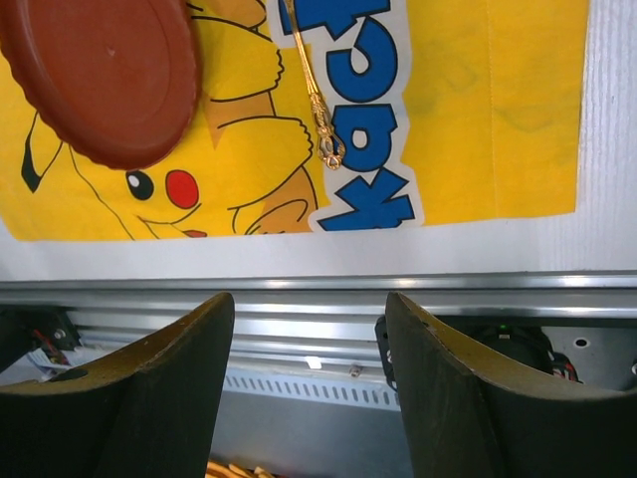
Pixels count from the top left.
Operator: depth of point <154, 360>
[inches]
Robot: Close to 3.2 inches.
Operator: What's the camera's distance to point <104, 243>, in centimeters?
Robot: 40.4 centimeters or so.
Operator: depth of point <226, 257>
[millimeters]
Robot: Approximately 359 millimeters.
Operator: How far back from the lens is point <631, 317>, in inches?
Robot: Approximately 10.3 inches.
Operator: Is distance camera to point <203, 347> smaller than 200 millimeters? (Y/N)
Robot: Y
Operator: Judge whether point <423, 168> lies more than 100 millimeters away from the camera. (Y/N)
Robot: Y
